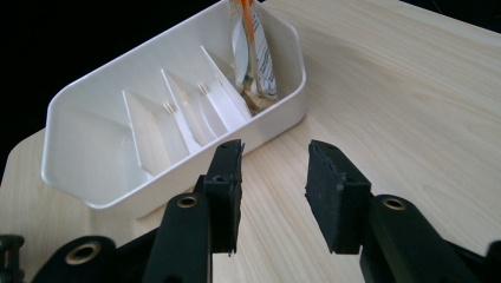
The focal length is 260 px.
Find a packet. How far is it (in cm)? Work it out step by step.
Position in the image: (254, 74)
Endpoints: (234, 59), (268, 53)
Apparent span = √((268 - 234)² + (59 - 53)²) = 35 px
Real span ≈ 3.4 cm
Distance from the camera = focal length × real span / apparent span = 260 × 3.4 / 35 = 25.3 cm
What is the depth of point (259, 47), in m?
0.233
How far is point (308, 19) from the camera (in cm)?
37.4
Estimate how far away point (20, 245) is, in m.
0.176
